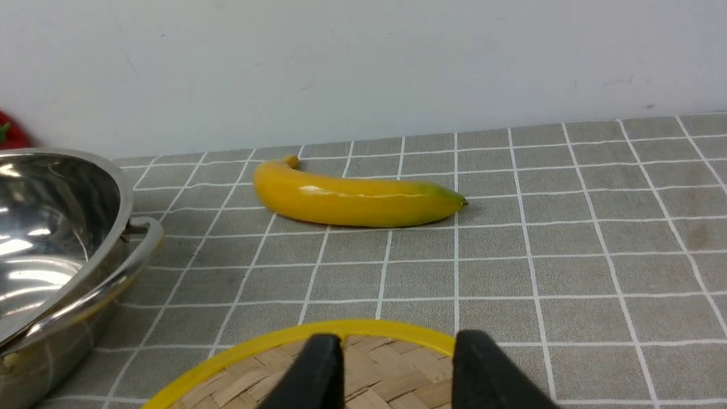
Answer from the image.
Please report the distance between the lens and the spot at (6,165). roughly 18 in
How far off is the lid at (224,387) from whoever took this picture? roughly 12 in
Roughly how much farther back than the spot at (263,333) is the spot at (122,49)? roughly 7 in
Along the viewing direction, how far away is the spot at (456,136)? roughly 22 in
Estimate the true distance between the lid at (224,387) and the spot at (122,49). roughly 15 in
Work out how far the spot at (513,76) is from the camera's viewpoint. roughly 21 in
